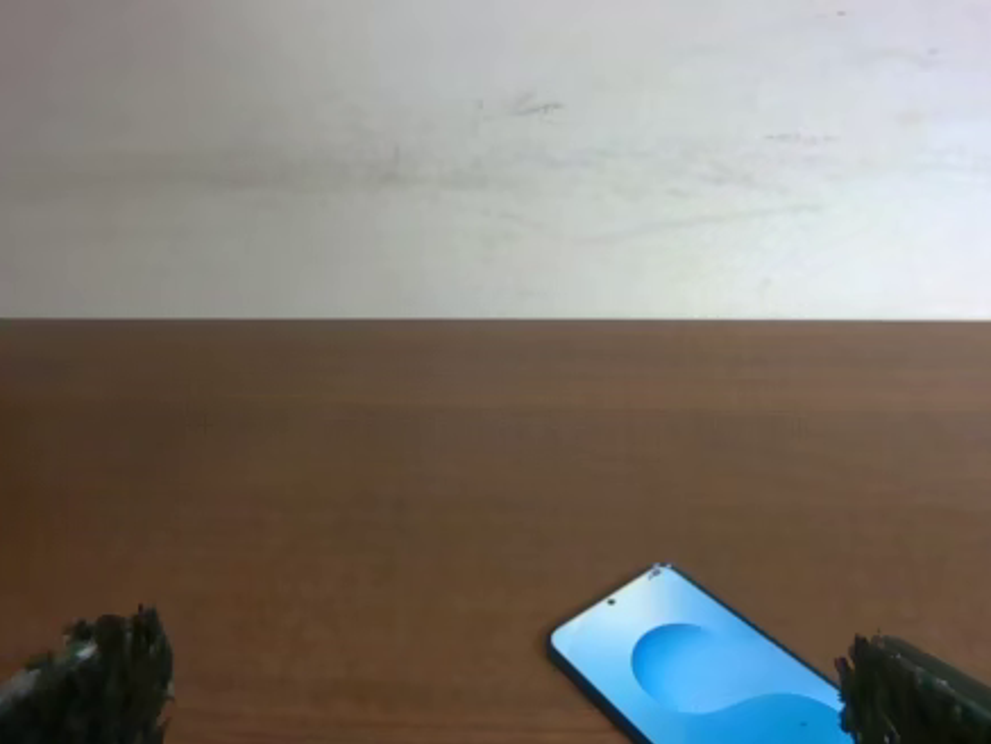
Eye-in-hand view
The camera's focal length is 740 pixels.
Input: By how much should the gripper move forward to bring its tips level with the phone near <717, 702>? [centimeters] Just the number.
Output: 13.8
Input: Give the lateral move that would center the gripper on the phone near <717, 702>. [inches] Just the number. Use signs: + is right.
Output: +3.1
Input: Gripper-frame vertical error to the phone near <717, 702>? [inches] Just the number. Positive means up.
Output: -6.2
